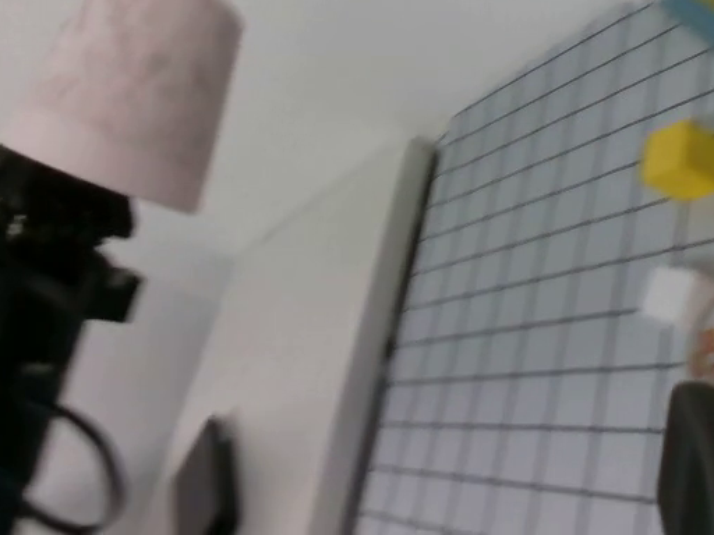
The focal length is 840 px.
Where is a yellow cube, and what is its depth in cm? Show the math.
Pixel: (682, 166)
Edge pixels: (684, 121), (684, 199)
Size in the image = 199 − 121 = 78 px
Actual size ≈ 5.0 cm
Depth = focal length × actual size / size in the image = 840 × 5.0 / 78 = 53.8 cm
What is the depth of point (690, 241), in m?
0.53
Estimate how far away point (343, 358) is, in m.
0.91
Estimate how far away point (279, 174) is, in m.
1.24
